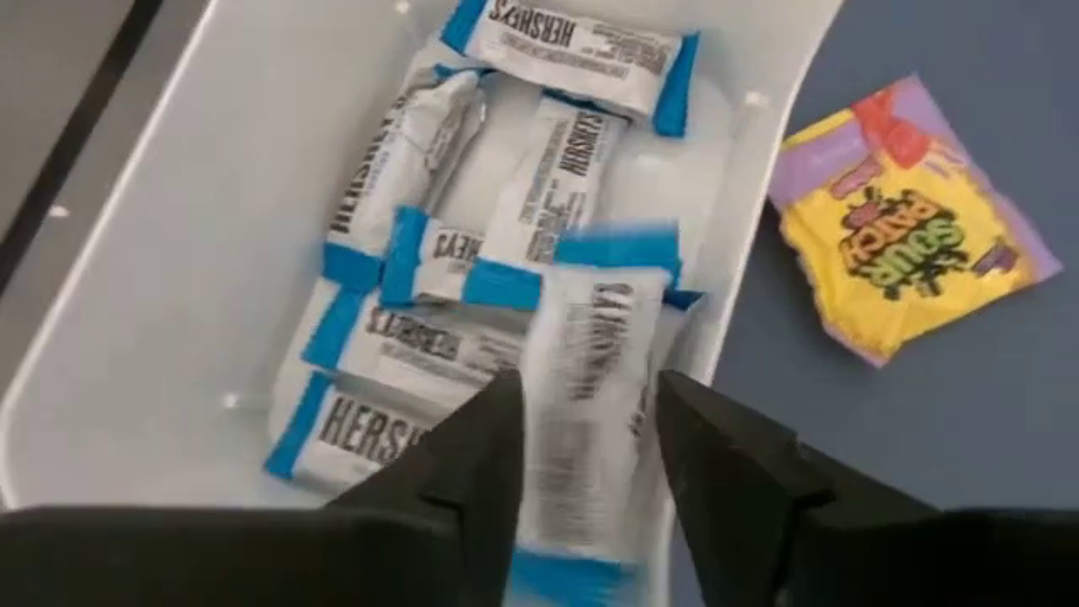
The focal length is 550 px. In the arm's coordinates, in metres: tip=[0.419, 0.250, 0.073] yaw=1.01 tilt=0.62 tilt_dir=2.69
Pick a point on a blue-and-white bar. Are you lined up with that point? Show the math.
Blue-and-white bar: pixel (580, 472)
Going straight down, the gripper lands at: (594, 413)
Gap right in the picture ≈ -0.003 m
Gap up in the picture ≈ -0.014 m
Picture right, in the arm's axes = (cos(yaw), sin(yaw)) = (cos(1.01), sin(1.01)) = (0.532, 0.847)
Picture up, in the arm's axes = (-sin(yaw), cos(yaw)) = (-0.847, 0.532)
Move = gap right × picture right + gap up × picture up = -0.003 × (0.532, 0.847) + (-0.014) × (-0.847, 0.532) = (0.010, -0.010) m
New position = tip + move = (0.419, 0.250) + (0.010, -0.010) = (0.429, 0.240) m
Length of the move = √(0.010² + (-0.010)²) = 0.014 m
Lined up (within 0.02 m)? 0.014 < 0.02, so yes
